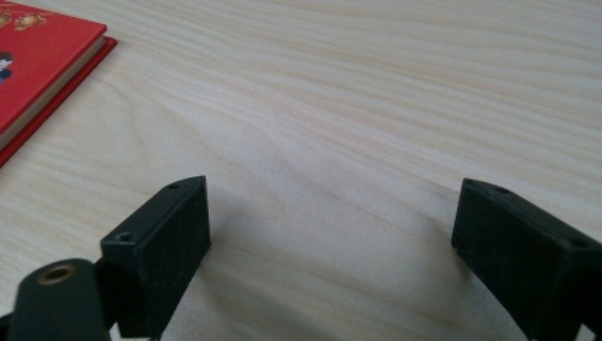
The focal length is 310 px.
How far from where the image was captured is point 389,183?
11.2cm

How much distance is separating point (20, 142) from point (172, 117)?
0.186 feet

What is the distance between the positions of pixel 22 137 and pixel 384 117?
0.142 metres

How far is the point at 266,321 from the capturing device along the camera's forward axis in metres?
0.089

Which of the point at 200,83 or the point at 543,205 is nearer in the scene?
the point at 543,205

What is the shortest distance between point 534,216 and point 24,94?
0.168 meters

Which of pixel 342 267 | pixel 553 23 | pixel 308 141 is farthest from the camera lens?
pixel 553 23

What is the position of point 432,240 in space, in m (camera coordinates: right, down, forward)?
(0.043, 0.023, 0.101)

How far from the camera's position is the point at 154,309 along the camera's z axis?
0.201 ft

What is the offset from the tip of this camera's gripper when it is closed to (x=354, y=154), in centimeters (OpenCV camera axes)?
(1.2, -1.3, 0.5)

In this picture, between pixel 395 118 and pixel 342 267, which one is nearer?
pixel 342 267

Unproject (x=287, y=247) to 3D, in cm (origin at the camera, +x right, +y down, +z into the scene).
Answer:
(-0.4, 2.5, 10.0)

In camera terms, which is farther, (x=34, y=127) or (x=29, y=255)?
(x=34, y=127)

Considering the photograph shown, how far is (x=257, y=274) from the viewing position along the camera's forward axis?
96 mm

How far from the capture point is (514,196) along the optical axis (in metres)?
0.074

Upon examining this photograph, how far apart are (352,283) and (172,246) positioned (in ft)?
0.180

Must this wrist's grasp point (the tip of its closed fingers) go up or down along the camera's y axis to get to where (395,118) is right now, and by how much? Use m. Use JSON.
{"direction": "up", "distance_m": 0.028}

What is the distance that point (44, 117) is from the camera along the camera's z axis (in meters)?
0.124

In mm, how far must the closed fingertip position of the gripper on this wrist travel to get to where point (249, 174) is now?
28

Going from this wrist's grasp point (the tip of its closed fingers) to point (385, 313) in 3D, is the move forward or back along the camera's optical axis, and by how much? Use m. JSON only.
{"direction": "back", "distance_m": 0.022}

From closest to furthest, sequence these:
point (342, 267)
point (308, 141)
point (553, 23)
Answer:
point (342, 267) → point (308, 141) → point (553, 23)

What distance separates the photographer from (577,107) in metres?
0.129

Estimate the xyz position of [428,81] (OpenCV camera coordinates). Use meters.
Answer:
(0.056, -0.039, 0.136)

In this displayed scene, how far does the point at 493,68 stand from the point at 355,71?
6.3cm

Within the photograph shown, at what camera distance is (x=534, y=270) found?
0.061 metres

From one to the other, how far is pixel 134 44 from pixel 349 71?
10.4 cm

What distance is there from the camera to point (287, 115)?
0.127 m
